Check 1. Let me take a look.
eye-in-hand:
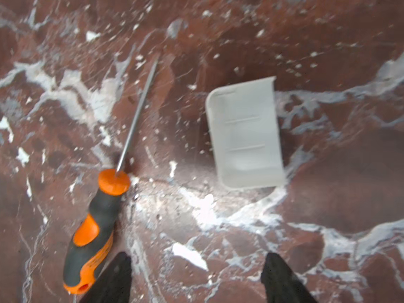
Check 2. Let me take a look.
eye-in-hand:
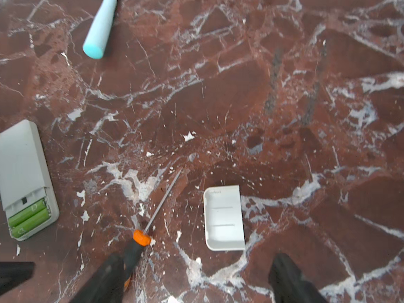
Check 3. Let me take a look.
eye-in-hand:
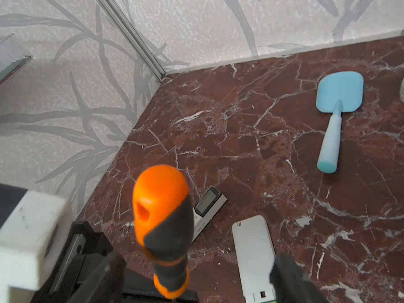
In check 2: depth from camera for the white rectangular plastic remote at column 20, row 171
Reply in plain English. The distance between the lens and the white rectangular plastic remote at column 20, row 171 is 28.0 centimeters.
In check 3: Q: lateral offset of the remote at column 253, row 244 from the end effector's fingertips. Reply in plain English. Relative to the jaws, the side-to-side position of the remote at column 253, row 244 is 8.9 centimeters to the right.
